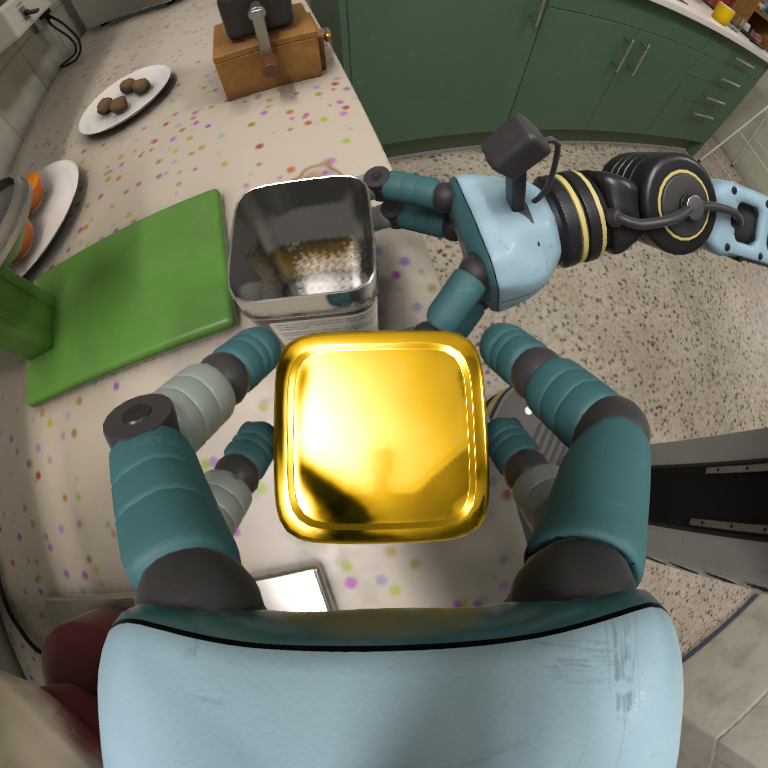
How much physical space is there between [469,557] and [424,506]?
0.16 metres

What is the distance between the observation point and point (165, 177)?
1.044ft

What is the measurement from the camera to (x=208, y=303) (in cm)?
27.2

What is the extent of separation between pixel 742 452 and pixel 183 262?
71.5cm

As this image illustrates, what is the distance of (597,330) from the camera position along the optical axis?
120.1cm

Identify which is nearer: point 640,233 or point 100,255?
point 640,233

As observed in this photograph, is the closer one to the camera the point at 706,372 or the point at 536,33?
the point at 536,33

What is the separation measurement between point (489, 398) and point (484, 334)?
1.08 metres

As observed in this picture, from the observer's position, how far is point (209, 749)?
0.062ft

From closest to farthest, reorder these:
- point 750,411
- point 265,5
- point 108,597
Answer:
point 108,597 → point 265,5 → point 750,411

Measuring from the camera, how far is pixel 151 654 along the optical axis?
26 millimetres

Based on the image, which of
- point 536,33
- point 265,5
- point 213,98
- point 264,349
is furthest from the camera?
point 536,33

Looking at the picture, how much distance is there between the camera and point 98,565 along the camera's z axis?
23.8 cm

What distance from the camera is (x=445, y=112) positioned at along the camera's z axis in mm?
1075

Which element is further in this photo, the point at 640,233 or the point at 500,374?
the point at 640,233

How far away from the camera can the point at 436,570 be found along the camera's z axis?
247 millimetres

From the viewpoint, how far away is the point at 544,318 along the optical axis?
3.955 feet

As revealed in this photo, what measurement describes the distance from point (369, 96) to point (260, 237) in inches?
42.67

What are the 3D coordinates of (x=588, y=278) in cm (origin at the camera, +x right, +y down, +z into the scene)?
(77.1, -39.8, 124.4)

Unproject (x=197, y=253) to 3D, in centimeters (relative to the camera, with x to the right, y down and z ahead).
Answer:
(-15.9, -11.1, 28.1)

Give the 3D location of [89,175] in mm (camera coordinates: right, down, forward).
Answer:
(-376, -266, 326)

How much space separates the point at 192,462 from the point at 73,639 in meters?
0.28

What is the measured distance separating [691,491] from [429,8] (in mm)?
1250
